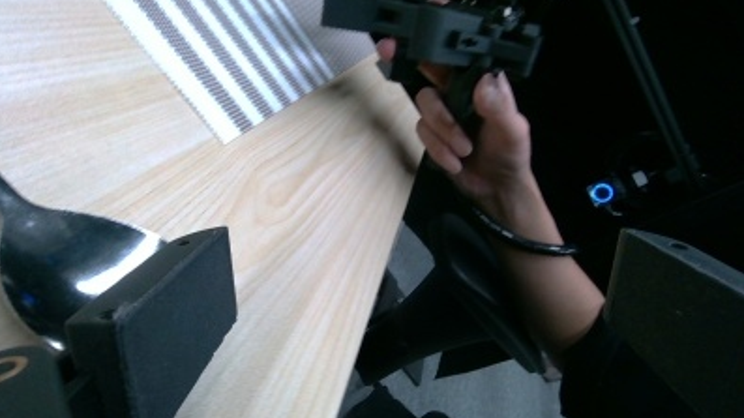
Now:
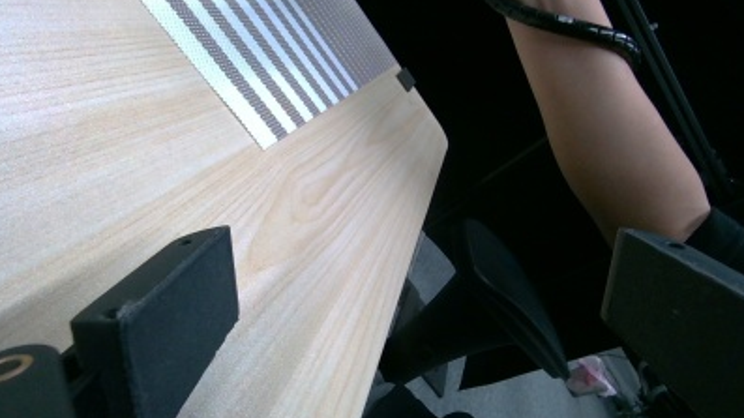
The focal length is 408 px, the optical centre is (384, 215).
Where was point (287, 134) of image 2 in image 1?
[253, 126]
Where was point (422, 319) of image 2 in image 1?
[400, 313]
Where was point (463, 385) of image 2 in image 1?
[440, 373]
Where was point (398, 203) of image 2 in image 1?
[374, 200]
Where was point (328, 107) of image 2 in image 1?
[301, 96]
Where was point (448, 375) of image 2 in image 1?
[425, 364]
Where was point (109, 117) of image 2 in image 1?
[30, 106]
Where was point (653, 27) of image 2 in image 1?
[634, 21]
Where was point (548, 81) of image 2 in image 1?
moved
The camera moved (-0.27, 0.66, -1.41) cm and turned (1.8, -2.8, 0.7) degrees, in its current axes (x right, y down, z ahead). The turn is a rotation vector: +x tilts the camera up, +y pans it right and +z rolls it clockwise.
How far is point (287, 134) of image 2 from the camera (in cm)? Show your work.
Same point in image 1: (253, 126)
Lens distortion: small
Without the rotation = (253, 126) rotated by (-1.8, 2.8, -0.7) degrees = (274, 142)
Parallax in x = 274 - 287 = -13 px
Pixels from centre = 274 - 384 = -110 px
Depth = (focal length * move right - pixels from centre * move ahead) / parallax = (408 * (-0.27) - (-110) * (-1.41)) / (-13) = (-110.16 - 155.1) / (-13) = -265.26 / (-13) = 20.4 cm
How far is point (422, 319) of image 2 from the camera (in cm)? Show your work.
Same point in image 1: (400, 313)
Lens distortion: small
Without the rotation = (400, 313) rotated by (-1.8, 2.8, -0.7) degrees = (422, 327)
Parallax in y = 327 - 319 = 8 px, too small to triangulate
Depth by eye: about 48.4 cm
